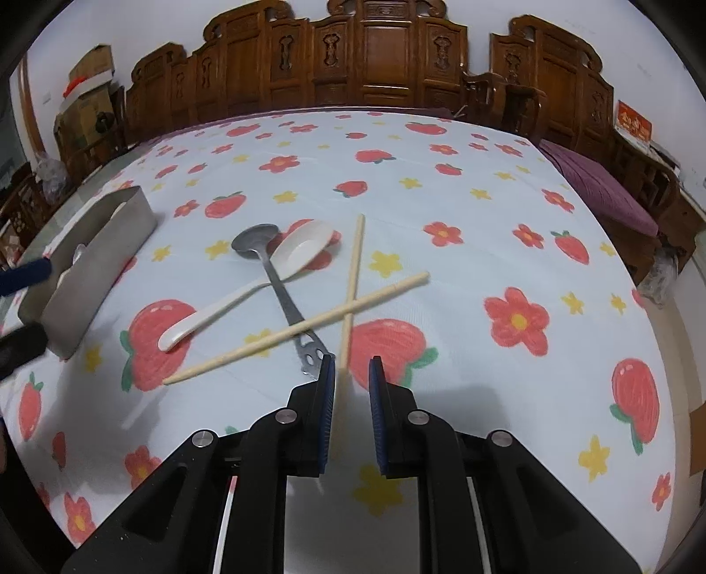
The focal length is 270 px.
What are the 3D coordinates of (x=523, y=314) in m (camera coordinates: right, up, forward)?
(0.124, -0.012, 0.167)

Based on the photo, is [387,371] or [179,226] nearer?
[387,371]

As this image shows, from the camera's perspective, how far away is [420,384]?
0.467 ft

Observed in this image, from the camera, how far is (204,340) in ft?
0.536

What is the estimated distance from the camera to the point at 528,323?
0.162 m

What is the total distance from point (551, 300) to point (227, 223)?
30.2 centimetres

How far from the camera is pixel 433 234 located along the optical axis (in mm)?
221

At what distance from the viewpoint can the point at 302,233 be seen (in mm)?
200

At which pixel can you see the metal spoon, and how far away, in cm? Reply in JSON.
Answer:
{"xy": [283, 292], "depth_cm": 18.4}

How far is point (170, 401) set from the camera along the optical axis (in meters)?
0.135

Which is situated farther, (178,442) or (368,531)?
(178,442)

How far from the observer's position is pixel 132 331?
0.550 ft

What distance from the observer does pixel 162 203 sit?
297 millimetres

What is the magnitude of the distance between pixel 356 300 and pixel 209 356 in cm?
10.4

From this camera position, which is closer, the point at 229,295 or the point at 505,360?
the point at 505,360

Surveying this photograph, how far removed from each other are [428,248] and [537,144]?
25.29 inches

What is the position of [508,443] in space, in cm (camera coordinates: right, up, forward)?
(4.6, -4.3, 6.1)

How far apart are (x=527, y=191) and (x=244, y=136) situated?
1.651ft
